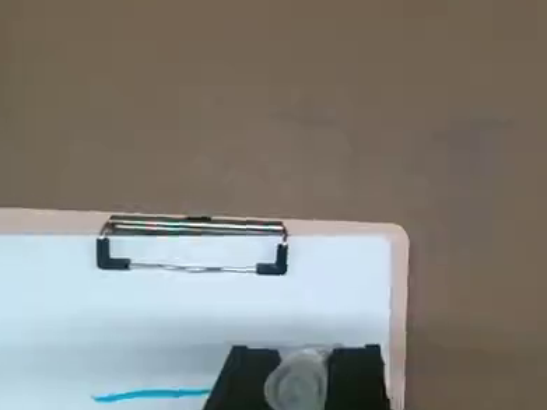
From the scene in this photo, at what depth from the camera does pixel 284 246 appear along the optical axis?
0.284 meters

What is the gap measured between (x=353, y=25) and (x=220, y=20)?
73mm

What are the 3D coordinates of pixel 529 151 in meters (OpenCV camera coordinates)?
(0.145, -0.030, 0.291)

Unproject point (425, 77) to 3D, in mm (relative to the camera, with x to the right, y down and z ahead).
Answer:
(86, -72, 296)

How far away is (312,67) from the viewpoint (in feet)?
0.977

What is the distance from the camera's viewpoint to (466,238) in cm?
28.8

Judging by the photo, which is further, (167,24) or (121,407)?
(167,24)

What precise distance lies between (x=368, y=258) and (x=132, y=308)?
0.124m

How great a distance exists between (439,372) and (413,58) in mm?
174

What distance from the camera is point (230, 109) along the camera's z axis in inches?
11.67

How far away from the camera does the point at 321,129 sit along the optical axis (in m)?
0.294

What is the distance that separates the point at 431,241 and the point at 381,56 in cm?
10.7

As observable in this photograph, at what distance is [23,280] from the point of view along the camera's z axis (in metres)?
0.288

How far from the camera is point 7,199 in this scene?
295 millimetres

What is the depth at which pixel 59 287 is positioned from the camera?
28.7 centimetres

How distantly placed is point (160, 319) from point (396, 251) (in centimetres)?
12.7

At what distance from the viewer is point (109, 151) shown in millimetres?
296

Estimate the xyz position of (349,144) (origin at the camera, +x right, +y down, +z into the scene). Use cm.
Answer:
(4.2, -3.3, 29.3)

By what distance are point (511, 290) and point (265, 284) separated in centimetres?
13.5
